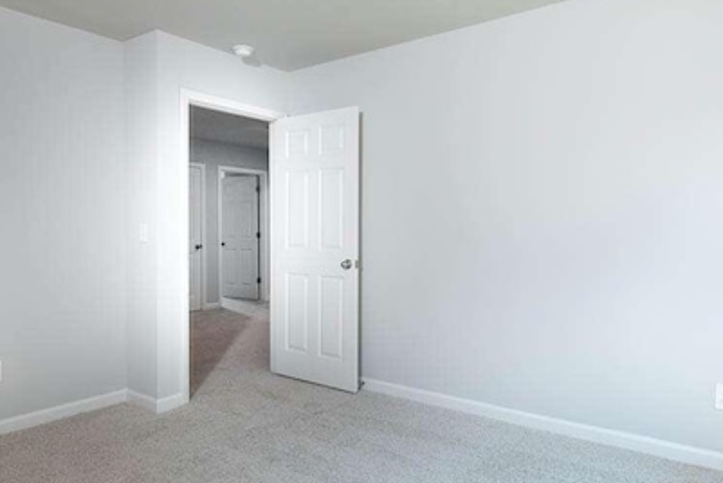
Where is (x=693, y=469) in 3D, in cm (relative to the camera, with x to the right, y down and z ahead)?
(159, 109, 248)

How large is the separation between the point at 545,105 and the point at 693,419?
1.79 meters

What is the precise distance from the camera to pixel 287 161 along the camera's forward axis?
13.6 ft

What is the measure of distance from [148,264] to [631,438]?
302cm

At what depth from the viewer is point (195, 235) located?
292 inches

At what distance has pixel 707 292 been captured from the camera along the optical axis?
246 centimetres

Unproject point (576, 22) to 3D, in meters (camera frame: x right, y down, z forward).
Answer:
(1.17, -1.20, 2.82)

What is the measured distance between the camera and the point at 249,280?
8291mm

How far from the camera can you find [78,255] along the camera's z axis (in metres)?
3.45

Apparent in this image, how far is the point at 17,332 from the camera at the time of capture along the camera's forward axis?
3.20 meters

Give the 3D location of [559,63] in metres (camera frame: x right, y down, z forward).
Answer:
(1.11, -0.99, 2.89)

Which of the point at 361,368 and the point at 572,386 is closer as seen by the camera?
the point at 572,386

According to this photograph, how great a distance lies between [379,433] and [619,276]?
5.14ft

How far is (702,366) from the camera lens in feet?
8.18

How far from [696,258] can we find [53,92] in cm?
370

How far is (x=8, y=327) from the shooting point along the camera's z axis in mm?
3164

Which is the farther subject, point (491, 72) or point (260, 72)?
point (260, 72)

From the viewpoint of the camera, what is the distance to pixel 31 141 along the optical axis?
3205 millimetres

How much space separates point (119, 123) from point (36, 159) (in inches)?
22.8

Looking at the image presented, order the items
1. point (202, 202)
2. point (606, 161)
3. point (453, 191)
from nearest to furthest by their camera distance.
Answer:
1. point (606, 161)
2. point (453, 191)
3. point (202, 202)

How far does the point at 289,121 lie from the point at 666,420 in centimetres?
314

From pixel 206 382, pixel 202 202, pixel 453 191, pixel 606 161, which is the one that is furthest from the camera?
pixel 202 202
